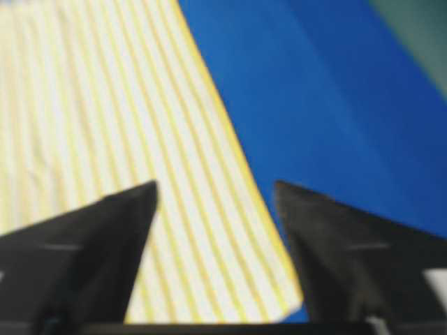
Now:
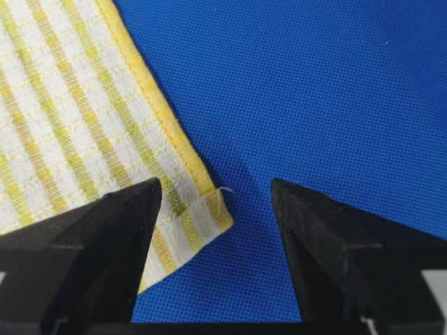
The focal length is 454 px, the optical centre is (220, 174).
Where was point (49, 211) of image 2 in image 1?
[201, 280]
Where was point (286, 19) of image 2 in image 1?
[357, 187]
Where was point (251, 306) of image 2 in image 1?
out of view
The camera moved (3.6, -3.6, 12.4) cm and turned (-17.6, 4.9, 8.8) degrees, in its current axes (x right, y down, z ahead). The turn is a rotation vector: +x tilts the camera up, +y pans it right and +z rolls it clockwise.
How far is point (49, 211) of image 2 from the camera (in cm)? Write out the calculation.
Match in image 1: (201, 280)
Lens distortion: small
Corrected for the turn = (201, 280) rotated by (17.6, -4.9, -8.8) degrees = (168, 144)
Shift in x = 168 - 49 = 119 px
Pixels from centre = 168 - 220 = -52 px
Depth = (focal length * move right - pixels from centre * move ahead) / shift = (454 * 3.6 - (-52) * 12.4) / 119 = (1634.4 - (-644.8)) / 119 = 2279.2 / 119 = 19.2 cm
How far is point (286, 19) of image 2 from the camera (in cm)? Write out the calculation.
Match in image 1: (357, 187)
Lens distortion: small
Corrected for the turn = (357, 187) rotated by (17.6, -4.9, -8.8) degrees = (310, 27)
Shift in x = 310 - 286 = 24 px
Pixels from centre = 310 - 220 = 90 px
Depth = (focal length * move right - pixels from centre * move ahead) / shift = (454 * 3.6 - 90 * 12.4) / 24 = (1634.4 - 1116) / 24 = 518.4 / 24 = 21.6 cm
